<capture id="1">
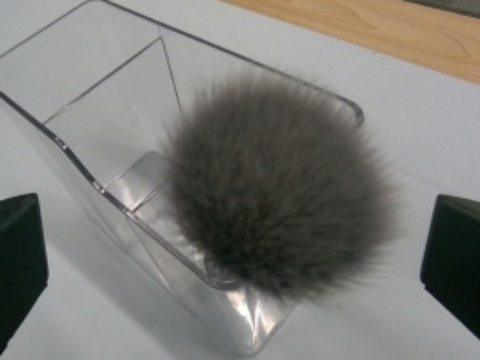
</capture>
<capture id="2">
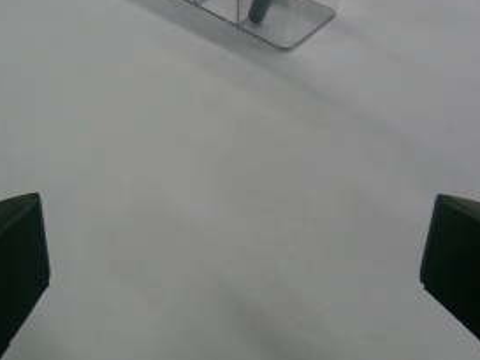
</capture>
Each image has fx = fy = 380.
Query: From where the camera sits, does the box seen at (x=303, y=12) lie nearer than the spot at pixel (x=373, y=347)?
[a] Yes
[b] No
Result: b
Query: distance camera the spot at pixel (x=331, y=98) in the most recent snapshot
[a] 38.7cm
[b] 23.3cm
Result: b
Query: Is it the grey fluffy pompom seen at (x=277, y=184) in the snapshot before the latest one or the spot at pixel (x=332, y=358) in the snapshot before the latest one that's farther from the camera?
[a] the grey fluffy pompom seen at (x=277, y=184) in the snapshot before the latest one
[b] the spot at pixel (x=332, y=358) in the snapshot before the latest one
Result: b
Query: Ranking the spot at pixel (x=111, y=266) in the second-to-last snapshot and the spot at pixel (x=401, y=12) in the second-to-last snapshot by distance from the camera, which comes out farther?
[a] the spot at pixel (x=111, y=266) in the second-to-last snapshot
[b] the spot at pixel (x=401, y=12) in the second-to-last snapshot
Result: b
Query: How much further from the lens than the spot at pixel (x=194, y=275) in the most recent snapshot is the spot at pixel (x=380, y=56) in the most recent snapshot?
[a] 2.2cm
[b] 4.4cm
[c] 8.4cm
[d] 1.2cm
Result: c
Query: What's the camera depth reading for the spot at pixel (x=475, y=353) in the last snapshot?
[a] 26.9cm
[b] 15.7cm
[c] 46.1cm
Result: b
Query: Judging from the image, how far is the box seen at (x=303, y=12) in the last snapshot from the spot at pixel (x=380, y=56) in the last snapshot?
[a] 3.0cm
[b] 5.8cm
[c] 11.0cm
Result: b
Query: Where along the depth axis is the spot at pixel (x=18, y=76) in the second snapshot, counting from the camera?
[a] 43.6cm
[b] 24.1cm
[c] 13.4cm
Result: b
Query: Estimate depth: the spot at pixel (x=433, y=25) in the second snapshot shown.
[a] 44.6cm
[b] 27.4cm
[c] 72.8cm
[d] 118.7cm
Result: b
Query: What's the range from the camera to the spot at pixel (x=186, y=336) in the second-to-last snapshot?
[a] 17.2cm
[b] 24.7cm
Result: a
